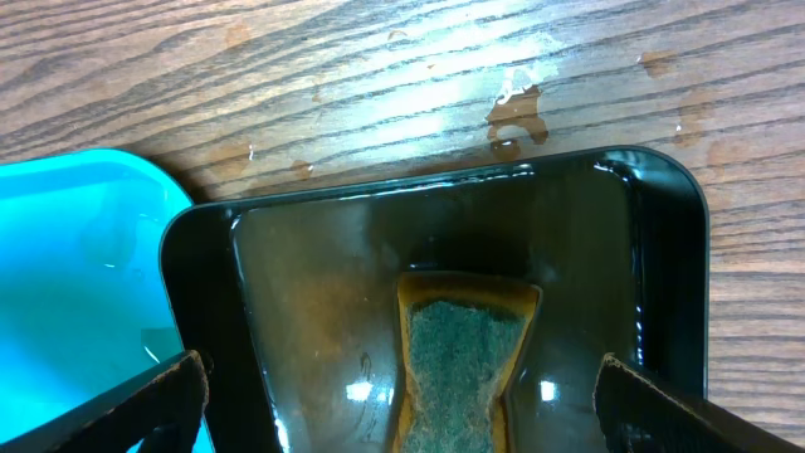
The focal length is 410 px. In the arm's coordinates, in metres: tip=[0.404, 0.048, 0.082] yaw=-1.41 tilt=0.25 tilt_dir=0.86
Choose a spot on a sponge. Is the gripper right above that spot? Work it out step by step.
Sponge: at (466, 346)
Going straight down, the gripper lands at: (431, 260)
Offset right in the picture ≈ 0.016 m
Offset up in the picture ≈ -0.024 m
Picture right, in the arm's axes = (cos(yaw), sin(yaw)) = (cos(-1.41), sin(-1.41)) = (0.160, -0.987)
Picture up, in the arm's axes = (-sin(yaw), cos(yaw)) = (0.987, 0.160)
Move = offset right * picture right + offset up * picture up = 0.016 * (0.160, -0.987) + (-0.024) * (0.987, 0.160) = (-0.021, -0.020) m
New position = tip + move = (0.404, 0.048) + (-0.021, -0.020) = (0.383, 0.028) m
Length of the move = sqrt((-0.021)^2 + (-0.020)^2) = 0.029 m
Lined up (within 0.02 m)? 0.029 >= 0.02, so no
